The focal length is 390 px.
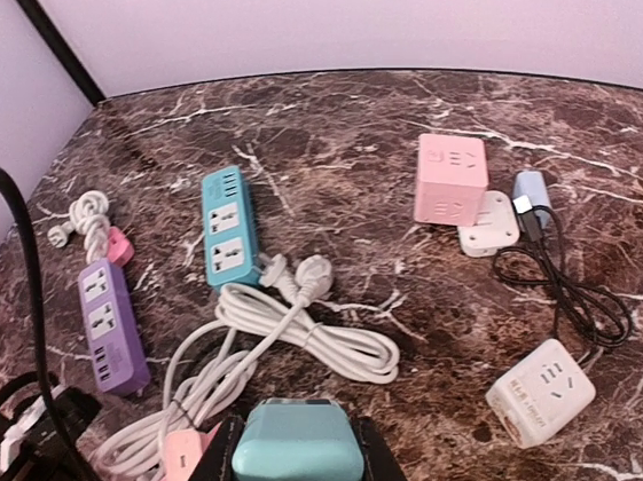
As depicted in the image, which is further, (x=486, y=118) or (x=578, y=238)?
(x=486, y=118)

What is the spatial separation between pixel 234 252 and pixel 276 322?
9.9 cm

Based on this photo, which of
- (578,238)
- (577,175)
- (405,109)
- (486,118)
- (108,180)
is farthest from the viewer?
(108,180)

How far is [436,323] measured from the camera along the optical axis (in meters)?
0.329

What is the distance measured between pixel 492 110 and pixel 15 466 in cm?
59.3

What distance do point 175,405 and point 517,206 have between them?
330mm

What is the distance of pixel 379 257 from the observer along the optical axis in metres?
0.378

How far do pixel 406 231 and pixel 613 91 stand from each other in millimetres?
388

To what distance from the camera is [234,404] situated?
0.328 m

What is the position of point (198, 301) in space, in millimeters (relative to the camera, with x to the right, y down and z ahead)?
(-130, 65, 399)

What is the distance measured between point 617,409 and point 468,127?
34.7cm

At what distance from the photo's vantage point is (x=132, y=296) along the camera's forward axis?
1.396 ft

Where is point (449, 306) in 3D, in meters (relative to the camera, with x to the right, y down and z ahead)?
(0.114, 0.058, 0.334)

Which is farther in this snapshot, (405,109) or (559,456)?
(405,109)

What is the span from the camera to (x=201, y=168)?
1.703 feet

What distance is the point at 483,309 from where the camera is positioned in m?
0.324

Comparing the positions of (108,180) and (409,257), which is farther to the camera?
(108,180)

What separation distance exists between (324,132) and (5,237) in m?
0.653

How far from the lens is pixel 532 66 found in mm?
486

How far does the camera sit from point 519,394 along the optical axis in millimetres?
228

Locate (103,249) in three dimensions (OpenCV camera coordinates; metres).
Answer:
(-0.275, 0.012, 0.445)

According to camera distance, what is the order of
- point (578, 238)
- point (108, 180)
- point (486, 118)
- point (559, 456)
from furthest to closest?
point (108, 180)
point (486, 118)
point (578, 238)
point (559, 456)

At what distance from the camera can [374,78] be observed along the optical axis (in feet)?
1.768
